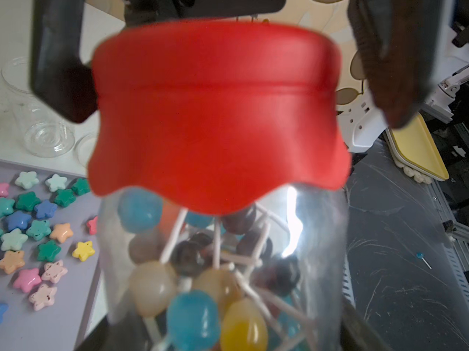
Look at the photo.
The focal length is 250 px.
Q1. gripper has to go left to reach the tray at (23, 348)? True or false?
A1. True.

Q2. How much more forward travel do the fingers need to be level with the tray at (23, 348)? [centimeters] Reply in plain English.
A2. The gripper's remaining advance to be level with the tray at (23, 348) is 7.7 centimeters.

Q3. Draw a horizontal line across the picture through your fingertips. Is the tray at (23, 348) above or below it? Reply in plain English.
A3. The tray at (23, 348) appears below the fingertips in the picture.

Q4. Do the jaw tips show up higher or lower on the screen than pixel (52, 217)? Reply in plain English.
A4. In the 2D image, the jaw tips appear lower than pixel (52, 217).

